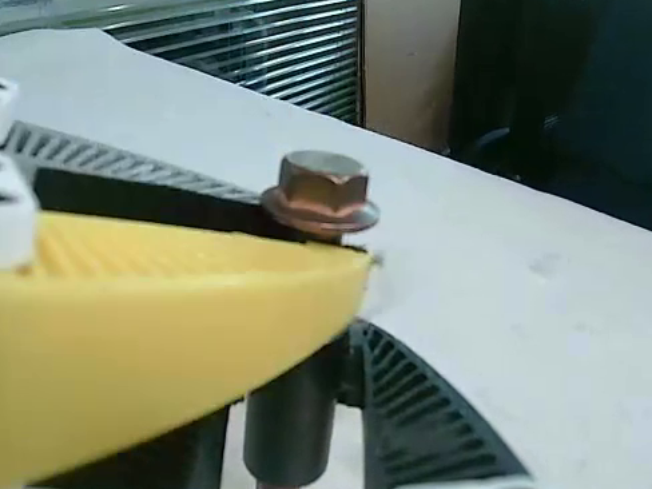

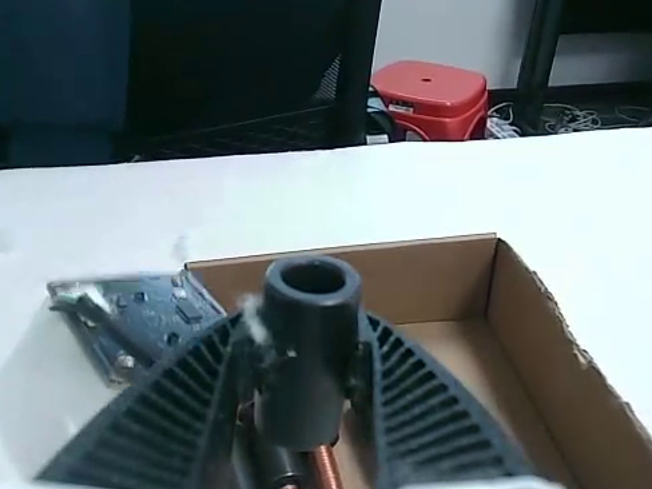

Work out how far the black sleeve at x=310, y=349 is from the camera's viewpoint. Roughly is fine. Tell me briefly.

Roughly 12 cm.

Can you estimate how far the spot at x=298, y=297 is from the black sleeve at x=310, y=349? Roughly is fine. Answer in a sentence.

They're about 1 cm apart.

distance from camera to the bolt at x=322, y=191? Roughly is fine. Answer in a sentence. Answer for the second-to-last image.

It's roughly 11 cm from the lens.

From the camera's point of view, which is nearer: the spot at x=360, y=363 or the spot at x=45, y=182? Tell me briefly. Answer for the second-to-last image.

Closer: the spot at x=45, y=182

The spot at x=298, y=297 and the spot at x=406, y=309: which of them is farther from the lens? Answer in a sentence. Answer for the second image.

The spot at x=406, y=309 sits farther back.

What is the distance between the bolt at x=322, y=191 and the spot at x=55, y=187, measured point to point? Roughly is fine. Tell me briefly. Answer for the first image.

Best guess: 5 cm.

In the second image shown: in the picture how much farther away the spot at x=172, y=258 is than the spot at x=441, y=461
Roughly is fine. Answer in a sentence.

It's 29 cm farther away.

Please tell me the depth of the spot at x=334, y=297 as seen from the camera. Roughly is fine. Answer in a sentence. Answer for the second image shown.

The camera is 12 cm from the spot at x=334, y=297.

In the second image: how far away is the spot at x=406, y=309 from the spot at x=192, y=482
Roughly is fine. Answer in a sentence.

It's about 25 cm.

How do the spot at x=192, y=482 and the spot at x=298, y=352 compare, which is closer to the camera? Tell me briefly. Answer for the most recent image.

Closer: the spot at x=192, y=482

